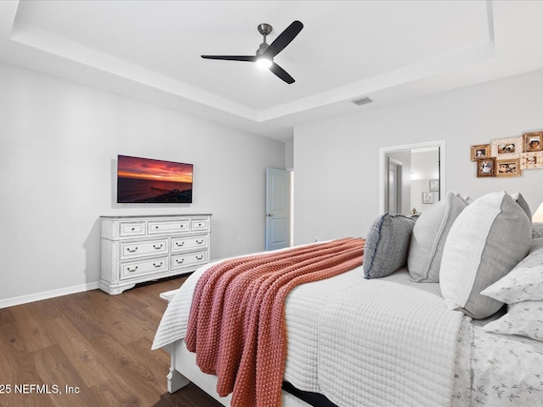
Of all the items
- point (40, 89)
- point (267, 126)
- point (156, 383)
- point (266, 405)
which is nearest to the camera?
point (266, 405)

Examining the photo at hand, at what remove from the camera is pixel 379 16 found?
2.54m

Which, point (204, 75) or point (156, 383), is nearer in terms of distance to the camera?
point (156, 383)

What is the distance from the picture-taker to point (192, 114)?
4.82 meters

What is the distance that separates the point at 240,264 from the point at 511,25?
9.69 ft

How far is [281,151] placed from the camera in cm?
665

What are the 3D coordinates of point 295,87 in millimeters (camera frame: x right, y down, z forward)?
(349, -1680, 4064)

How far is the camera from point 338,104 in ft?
13.7

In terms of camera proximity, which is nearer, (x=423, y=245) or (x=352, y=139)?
(x=423, y=245)

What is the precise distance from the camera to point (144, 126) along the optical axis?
14.0 feet

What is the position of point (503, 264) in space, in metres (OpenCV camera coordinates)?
(0.85, 0.22, 1.00)

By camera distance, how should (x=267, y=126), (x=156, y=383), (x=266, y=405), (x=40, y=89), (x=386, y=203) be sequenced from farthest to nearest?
(x=267, y=126) → (x=386, y=203) → (x=40, y=89) → (x=156, y=383) → (x=266, y=405)

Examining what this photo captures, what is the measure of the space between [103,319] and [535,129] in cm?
495

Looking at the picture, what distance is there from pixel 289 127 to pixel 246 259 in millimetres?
4096

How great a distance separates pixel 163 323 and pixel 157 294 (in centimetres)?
210

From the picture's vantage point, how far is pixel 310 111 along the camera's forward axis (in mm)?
4484

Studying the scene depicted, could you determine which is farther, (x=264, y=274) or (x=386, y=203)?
(x=386, y=203)

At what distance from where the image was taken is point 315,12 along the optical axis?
8.31 ft

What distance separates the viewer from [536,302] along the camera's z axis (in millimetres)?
834

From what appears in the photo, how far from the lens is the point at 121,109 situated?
4018 millimetres

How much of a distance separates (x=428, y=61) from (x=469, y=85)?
27.8 inches

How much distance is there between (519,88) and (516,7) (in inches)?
57.8

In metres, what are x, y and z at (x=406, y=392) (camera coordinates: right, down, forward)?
(0.43, 0.61, 0.90)
